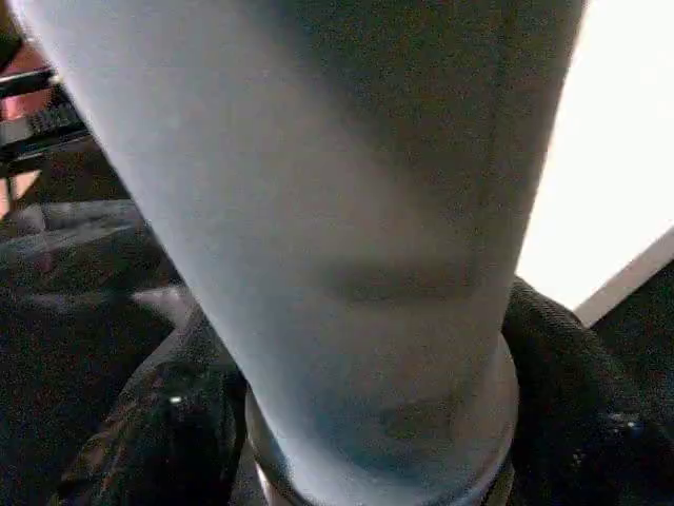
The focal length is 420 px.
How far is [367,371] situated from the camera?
0.185 ft

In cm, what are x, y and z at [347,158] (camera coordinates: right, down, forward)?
(0.1, -0.9, 3.8)

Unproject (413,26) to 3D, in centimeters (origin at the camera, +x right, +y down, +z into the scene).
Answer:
(0.6, -1.8, 3.2)

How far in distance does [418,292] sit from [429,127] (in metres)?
0.020

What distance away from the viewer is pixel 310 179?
4.0 cm

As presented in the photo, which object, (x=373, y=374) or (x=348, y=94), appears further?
(x=373, y=374)

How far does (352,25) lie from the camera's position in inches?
1.26

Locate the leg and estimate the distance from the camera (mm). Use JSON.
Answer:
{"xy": [348, 212], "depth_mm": 42}

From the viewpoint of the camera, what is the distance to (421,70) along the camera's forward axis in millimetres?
33

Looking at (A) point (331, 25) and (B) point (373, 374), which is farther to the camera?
(B) point (373, 374)

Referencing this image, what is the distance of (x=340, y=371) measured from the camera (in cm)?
5.7

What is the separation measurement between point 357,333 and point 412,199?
2.0 centimetres

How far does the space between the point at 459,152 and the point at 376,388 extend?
35 mm

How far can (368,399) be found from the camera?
0.061 metres

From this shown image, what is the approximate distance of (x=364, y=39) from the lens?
32 mm

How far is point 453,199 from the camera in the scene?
0.042 m

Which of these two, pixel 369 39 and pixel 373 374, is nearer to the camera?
pixel 369 39
